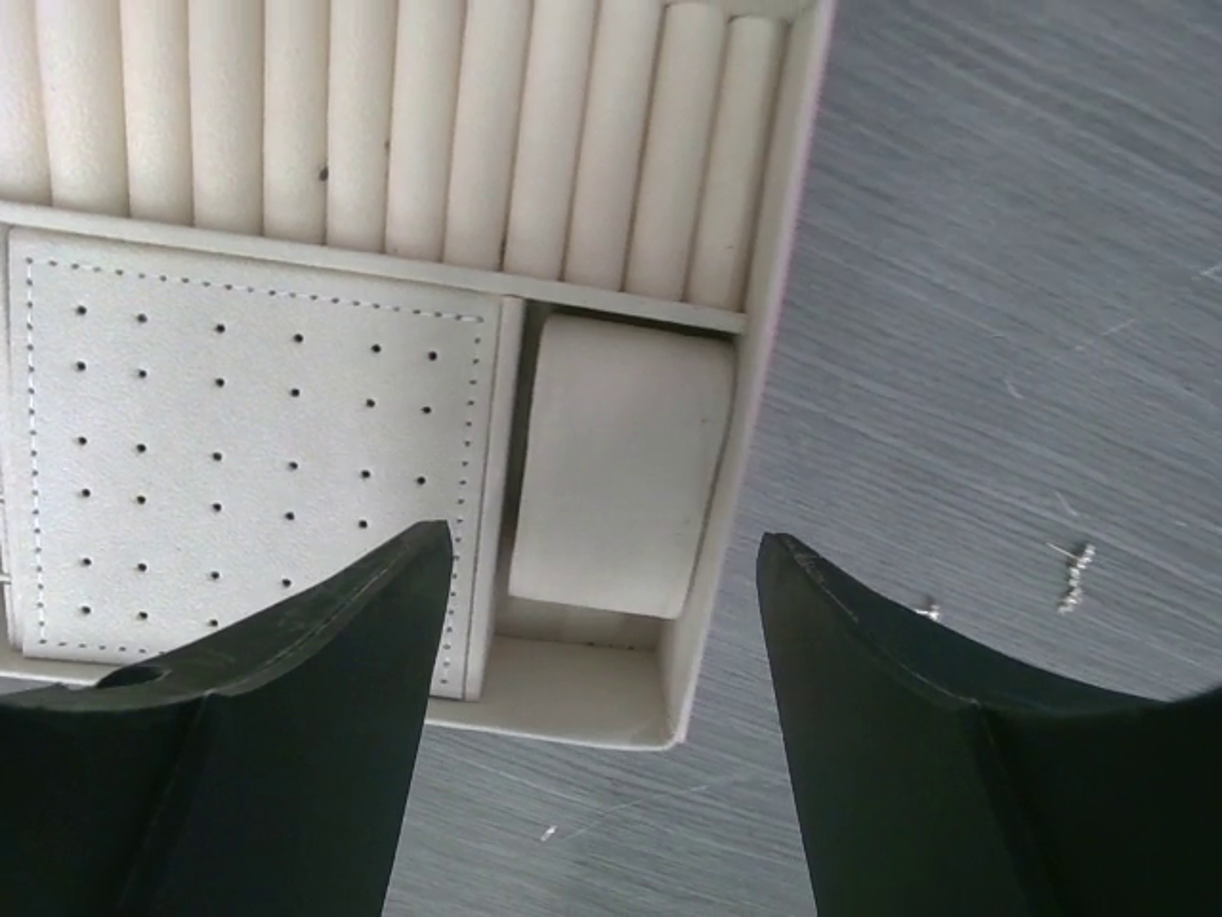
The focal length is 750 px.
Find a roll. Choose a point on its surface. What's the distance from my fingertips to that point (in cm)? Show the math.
Where the fingertips would meet: pixel (599, 548), depth ≈ 14.9 cm
Roll: pixel (694, 29), depth ≈ 15.0 cm
Forward = object depth - fingertip depth = 15.0 - 14.9 = 0.1 cm
Right of the fingertips ≈ 1.9 cm
Down from the fingertips ≈ -10.4 cm
Total distance = √(forward² + right² + down²) = √(0.1² + 1.9² + (-10.4)²) = 10.6 cm
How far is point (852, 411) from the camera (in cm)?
24.4
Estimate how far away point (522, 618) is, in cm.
19.4
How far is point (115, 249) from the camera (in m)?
0.153
